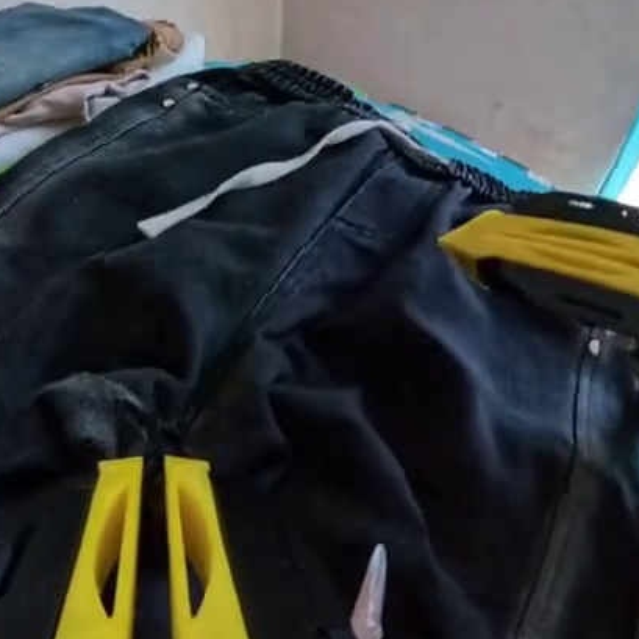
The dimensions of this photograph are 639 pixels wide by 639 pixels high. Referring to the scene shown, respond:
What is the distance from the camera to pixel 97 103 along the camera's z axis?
530mm

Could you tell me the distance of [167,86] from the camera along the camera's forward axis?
1.670 feet

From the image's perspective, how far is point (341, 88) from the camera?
565 mm

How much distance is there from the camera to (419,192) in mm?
441

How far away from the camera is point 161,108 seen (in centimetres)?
47.0
